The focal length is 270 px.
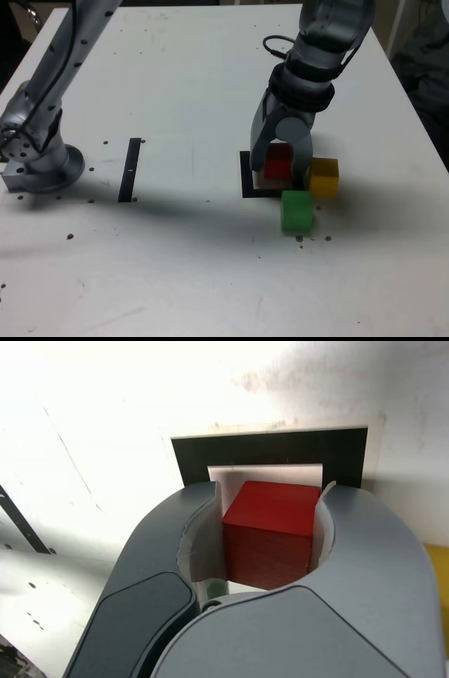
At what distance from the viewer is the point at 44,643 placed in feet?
1.494

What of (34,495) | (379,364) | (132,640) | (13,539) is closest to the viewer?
(132,640)

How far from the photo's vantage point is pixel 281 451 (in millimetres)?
137

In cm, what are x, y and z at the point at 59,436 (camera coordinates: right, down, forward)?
(-10.5, -4.7, 17.4)

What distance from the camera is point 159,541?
3.44 inches

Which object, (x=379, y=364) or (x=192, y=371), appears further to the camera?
(x=192, y=371)

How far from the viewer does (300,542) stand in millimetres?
112

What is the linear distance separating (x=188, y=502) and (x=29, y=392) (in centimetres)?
13.4

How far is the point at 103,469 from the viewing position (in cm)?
17.9

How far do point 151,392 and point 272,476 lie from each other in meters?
0.076

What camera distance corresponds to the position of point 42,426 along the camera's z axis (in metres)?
0.173

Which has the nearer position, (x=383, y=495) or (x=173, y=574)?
(x=173, y=574)

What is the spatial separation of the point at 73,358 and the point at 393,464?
16.6 cm

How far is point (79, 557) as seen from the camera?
10.10 inches

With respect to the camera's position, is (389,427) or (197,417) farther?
(197,417)

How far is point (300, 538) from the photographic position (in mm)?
111

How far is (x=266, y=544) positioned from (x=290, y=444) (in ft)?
0.166

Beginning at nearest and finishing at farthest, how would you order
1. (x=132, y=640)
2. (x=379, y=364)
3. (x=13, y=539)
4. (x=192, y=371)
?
(x=132, y=640)
(x=379, y=364)
(x=192, y=371)
(x=13, y=539)

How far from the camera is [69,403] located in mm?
157

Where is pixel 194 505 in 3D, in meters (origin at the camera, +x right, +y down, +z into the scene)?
(-0.010, -0.002, 0.102)

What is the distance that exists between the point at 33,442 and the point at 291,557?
183 millimetres

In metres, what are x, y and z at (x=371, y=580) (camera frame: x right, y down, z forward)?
(0.035, 0.017, 0.065)

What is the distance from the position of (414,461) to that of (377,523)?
5.9cm
